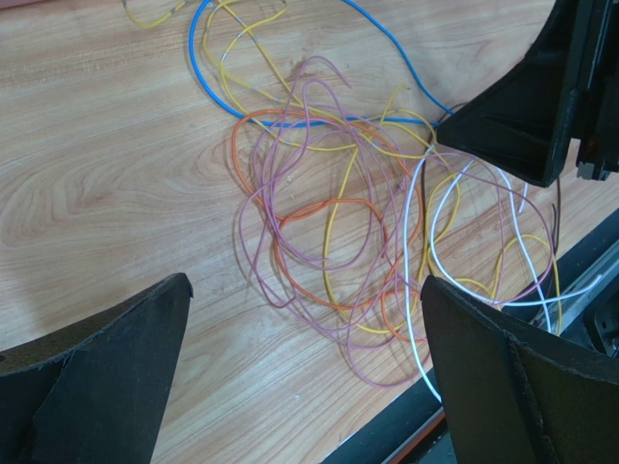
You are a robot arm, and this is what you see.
(1) Tell me the distance between pixel column 45, row 376 and pixel column 36, row 326. I need it in millimetres.
Solution: Straight line: 127 mm.
(2) Would you say pixel column 38, row 413 is behind pixel column 36, row 326, depth-wise, from the camera's view? Write 1 for yes and 0 for no.
Solution: 0
(3) From the camera's viewpoint, is pixel column 599, row 236 closer in than pixel column 45, row 376? Write 1 for yes and 0 for no.
Solution: 0
(4) How far is pixel column 184, row 66 away from pixel column 38, row 413, in millimetres?
Solution: 192 mm
(5) What's the depth of pixel column 485, row 203 in this frame, in millimetres?
Solution: That's 312 mm.
(6) How far is pixel column 599, row 236 from pixel column 485, row 203, in millimetres?
Solution: Estimated: 165 mm.
